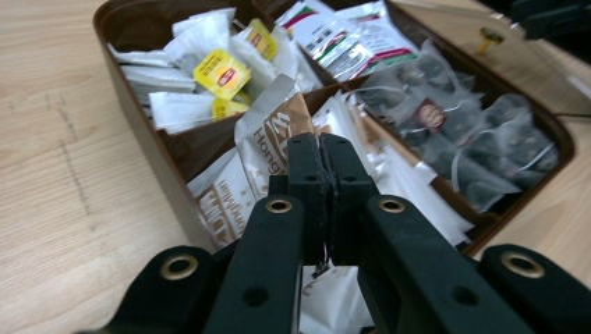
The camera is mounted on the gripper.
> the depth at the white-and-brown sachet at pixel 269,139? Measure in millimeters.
135
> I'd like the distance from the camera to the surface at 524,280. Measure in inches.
2.2
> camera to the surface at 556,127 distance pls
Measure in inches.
8.3
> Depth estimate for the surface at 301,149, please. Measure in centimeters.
10.5
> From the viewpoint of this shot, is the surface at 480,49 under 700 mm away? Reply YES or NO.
YES
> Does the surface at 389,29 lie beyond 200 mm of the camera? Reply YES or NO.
YES
